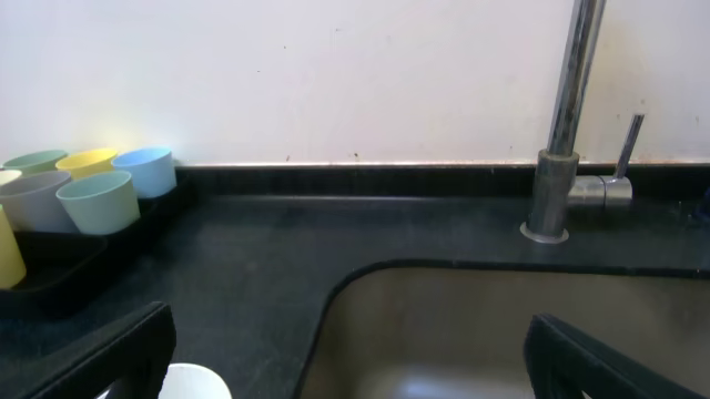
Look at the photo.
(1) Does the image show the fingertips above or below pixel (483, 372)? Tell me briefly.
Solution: In the image, the fingertips are above pixel (483, 372).
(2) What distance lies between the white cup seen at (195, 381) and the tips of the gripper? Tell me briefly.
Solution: Distance is 0.124 meters.
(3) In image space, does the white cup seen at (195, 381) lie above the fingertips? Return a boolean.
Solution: False.
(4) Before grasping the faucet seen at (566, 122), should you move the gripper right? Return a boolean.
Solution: true
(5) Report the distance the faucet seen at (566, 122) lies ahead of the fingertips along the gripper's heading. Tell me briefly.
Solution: Something like 0.261 meters.
